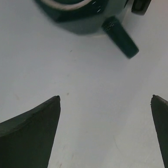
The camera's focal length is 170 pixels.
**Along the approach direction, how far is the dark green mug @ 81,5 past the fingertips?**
2.0cm

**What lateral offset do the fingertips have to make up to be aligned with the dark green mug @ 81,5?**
Left: 1.4cm

